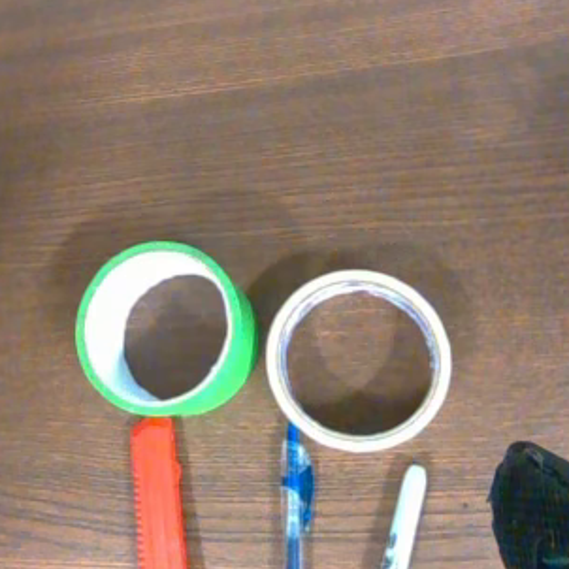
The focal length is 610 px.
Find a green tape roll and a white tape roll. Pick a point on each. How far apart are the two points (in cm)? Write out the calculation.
Green tape roll: pixel (153, 262), depth ≈ 34.5 cm
White tape roll: pixel (341, 283), depth ≈ 32.7 cm
Gap across the image ≈ 10.2 cm
Depth gap = 34.5 - 32.7 = 1.8 cm
Total distance = √(gap across the image² + depth gap²) = √(10.2² + 1.8²) = 10.4 cm
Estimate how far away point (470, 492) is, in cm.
30.2
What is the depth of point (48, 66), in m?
0.45
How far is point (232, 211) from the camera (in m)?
0.38
